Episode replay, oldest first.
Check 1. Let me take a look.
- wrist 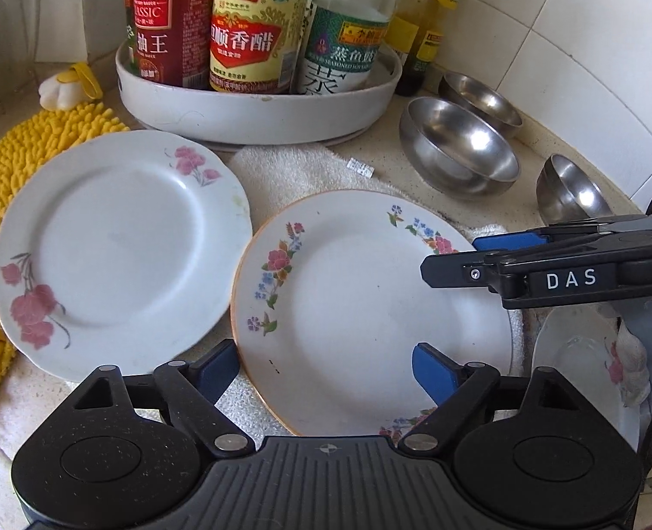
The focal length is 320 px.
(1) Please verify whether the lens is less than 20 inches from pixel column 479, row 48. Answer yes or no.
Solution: Yes
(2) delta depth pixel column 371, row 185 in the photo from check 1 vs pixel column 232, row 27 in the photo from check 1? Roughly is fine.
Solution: Around 4 inches
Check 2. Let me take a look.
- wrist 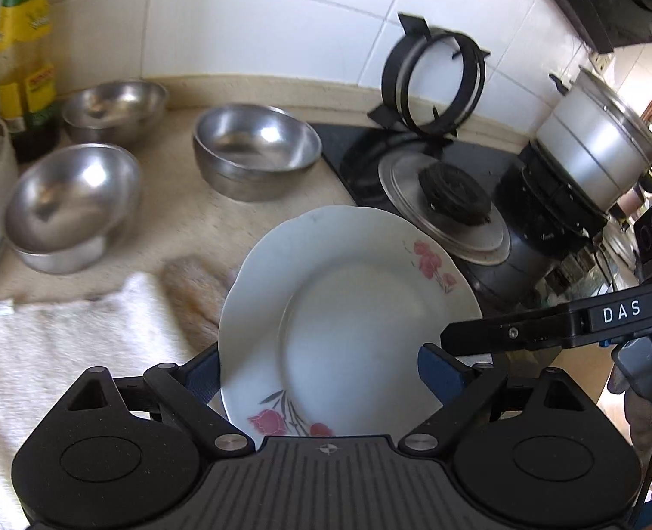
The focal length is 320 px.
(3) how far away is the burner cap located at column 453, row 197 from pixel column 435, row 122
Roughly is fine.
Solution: Around 11 inches
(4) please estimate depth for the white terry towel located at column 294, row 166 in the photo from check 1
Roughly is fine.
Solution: Around 9 inches
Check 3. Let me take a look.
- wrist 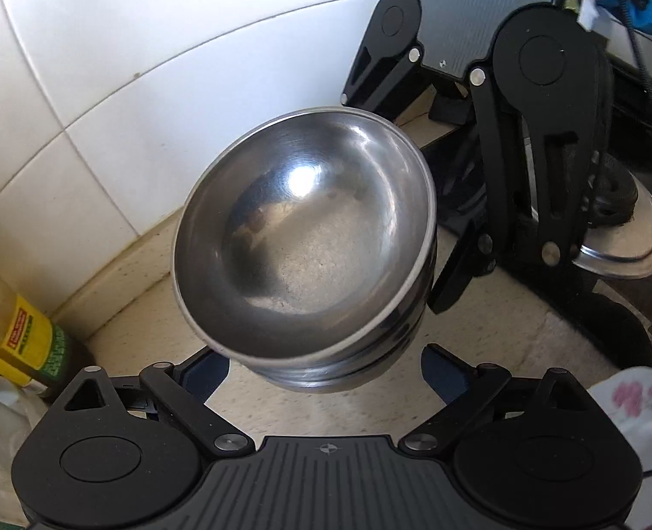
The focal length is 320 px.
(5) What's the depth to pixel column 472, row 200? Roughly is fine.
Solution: Around 10 inches
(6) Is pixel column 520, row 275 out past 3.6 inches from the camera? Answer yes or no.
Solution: Yes
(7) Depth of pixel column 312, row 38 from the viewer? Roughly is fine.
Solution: Around 10 inches
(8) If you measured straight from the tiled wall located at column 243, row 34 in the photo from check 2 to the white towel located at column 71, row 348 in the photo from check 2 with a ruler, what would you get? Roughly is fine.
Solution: Around 15 inches
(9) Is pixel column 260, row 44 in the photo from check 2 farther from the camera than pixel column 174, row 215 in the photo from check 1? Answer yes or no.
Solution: Yes
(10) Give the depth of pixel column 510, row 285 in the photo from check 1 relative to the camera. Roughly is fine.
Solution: Around 4 inches
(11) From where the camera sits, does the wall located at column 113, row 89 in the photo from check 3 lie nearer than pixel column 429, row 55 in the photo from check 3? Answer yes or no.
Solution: No
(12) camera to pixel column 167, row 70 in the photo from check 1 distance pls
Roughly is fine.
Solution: Around 7 inches
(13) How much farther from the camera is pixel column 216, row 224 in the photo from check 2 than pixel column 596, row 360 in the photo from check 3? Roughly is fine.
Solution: 4 inches
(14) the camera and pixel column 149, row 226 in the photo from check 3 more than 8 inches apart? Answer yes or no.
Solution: Yes
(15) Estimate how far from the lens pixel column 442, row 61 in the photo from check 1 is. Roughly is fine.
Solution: Around 15 inches
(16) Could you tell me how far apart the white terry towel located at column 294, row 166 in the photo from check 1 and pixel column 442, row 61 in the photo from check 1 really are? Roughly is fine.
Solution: Around 12 inches
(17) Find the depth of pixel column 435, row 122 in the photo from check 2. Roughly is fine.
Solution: Around 21 inches
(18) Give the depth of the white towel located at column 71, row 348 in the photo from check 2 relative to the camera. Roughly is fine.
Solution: Around 6 inches
